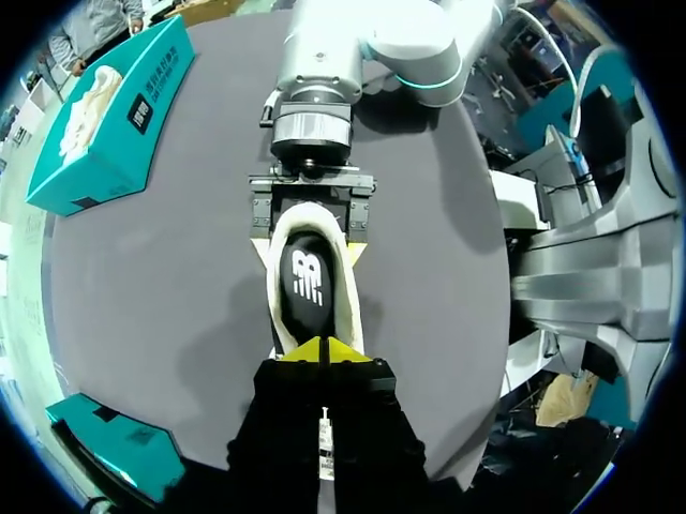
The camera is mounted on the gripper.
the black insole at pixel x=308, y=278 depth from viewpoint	9.3 inches.
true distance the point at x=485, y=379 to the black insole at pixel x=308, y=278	14.4 inches.
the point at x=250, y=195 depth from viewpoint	11.0 inches.
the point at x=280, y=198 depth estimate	11.2 inches.
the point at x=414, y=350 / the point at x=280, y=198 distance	10.9 inches.
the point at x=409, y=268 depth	11.8 inches.
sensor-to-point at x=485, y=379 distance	11.8 inches.
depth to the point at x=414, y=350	11.3 inches.
